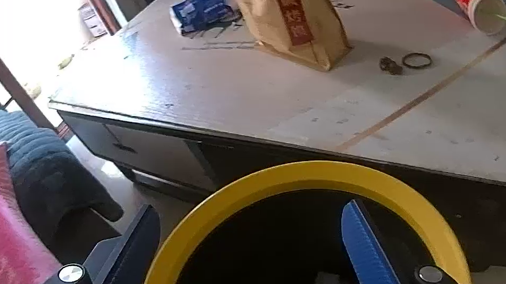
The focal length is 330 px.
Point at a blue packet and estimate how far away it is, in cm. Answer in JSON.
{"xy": [201, 11], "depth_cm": 81.6}
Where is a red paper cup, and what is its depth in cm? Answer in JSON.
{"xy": [479, 6], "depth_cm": 43.2}
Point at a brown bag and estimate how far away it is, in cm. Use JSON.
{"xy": [289, 13], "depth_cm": 47.8}
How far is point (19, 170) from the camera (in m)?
0.595
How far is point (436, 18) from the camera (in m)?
0.535
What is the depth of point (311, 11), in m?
0.472
